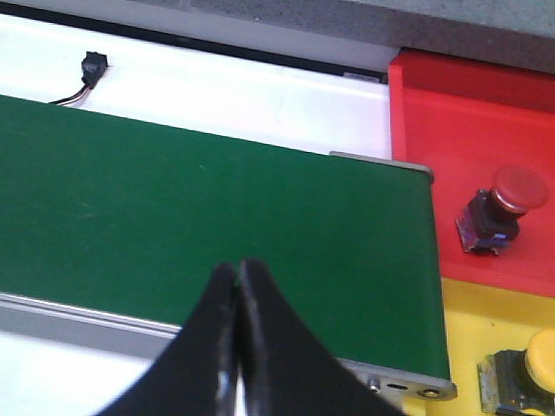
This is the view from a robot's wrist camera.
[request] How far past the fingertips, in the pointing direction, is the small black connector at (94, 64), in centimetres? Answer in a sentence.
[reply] Measured along the approach axis, the fingertips are short of the small black connector at (94, 64) by 39.8 centimetres.
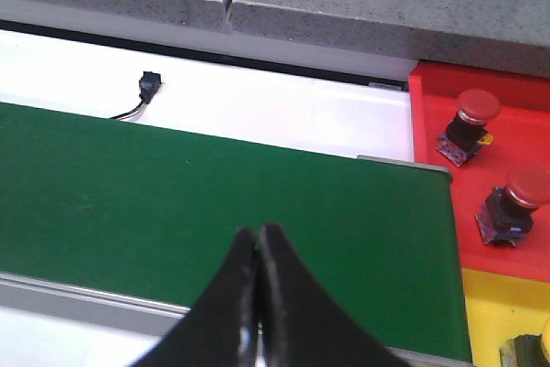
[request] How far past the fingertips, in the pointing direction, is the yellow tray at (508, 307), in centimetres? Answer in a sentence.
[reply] Measured along the approach axis, the fingertips are short of the yellow tray at (508, 307) by 20.3 centimetres.
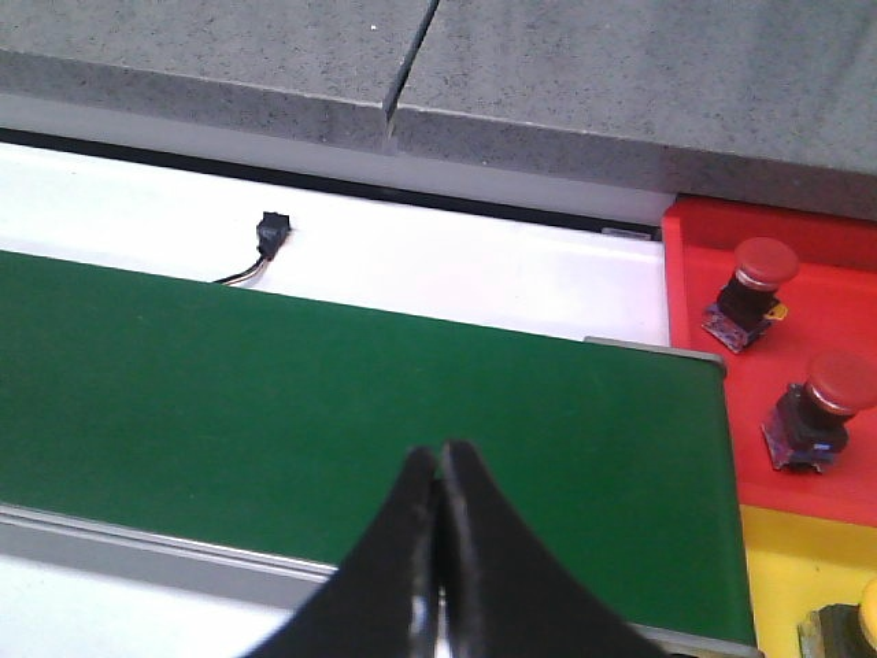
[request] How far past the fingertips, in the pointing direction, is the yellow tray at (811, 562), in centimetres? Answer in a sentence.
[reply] Measured along the approach axis, the fingertips are short of the yellow tray at (811, 562) by 20.4 centimetres.
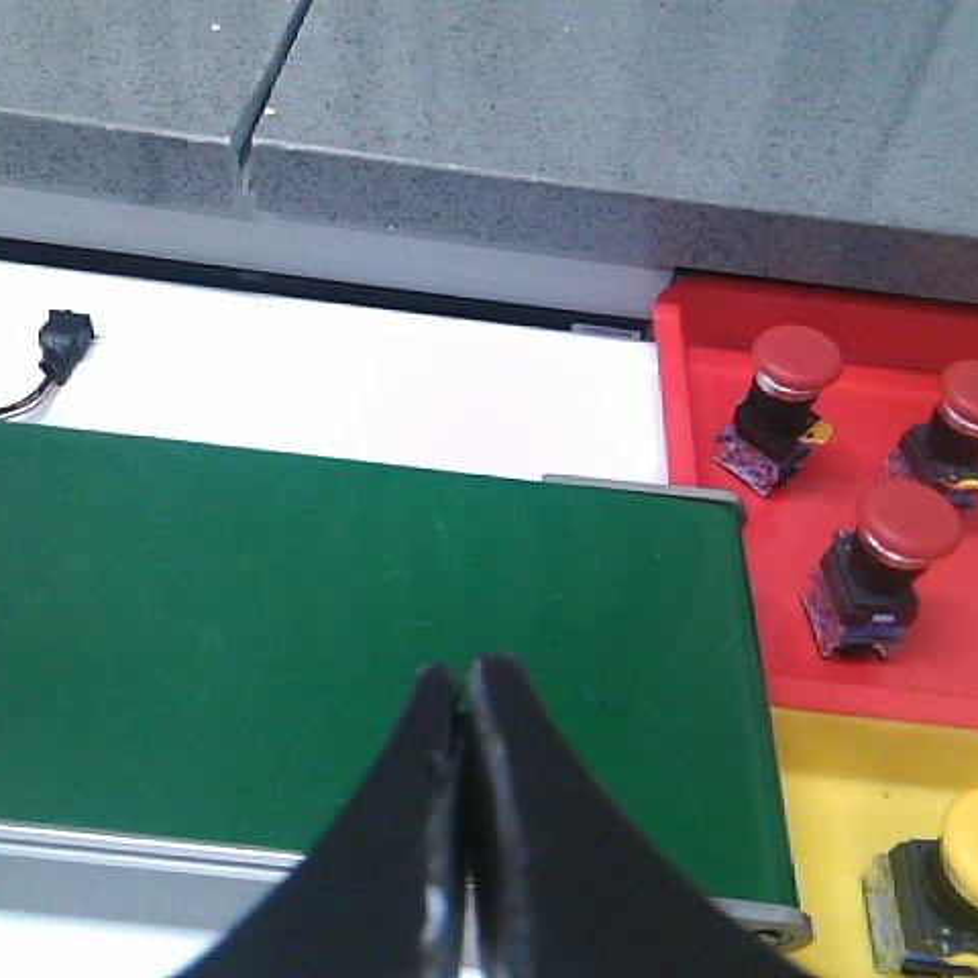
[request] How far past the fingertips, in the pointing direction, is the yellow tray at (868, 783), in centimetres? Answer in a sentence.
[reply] Measured along the approach axis, the fingertips are short of the yellow tray at (868, 783) by 21.9 centimetres.
